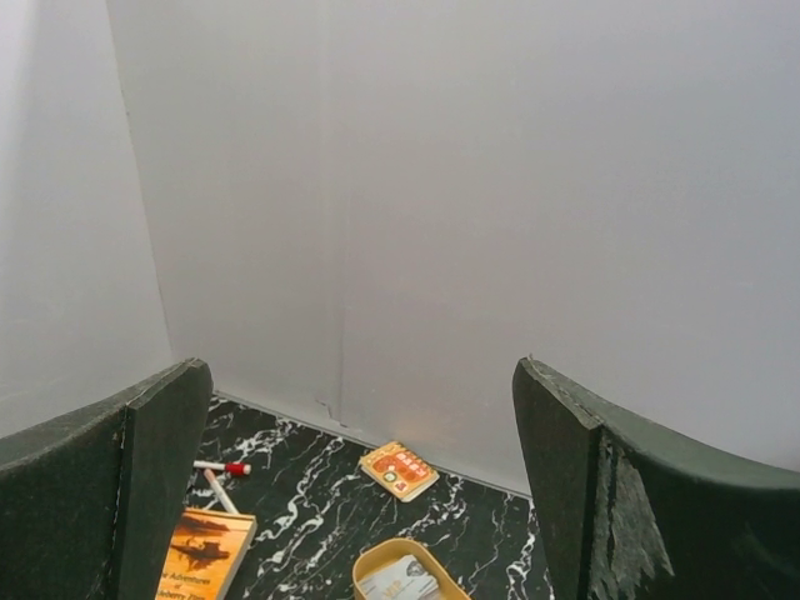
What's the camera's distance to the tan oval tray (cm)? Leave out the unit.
69.3
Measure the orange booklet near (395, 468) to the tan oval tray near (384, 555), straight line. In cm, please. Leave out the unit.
18.9
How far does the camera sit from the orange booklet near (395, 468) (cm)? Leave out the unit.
87.2
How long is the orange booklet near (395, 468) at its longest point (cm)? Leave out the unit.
10.9
